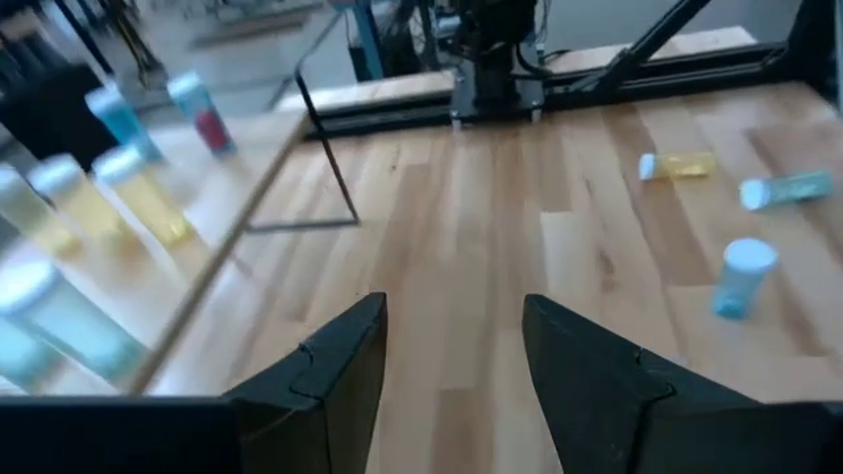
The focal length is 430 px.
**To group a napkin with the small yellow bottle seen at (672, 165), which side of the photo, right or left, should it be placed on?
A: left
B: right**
B

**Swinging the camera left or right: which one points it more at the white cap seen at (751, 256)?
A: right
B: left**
A

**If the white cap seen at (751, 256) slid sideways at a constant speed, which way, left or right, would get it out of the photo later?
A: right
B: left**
B

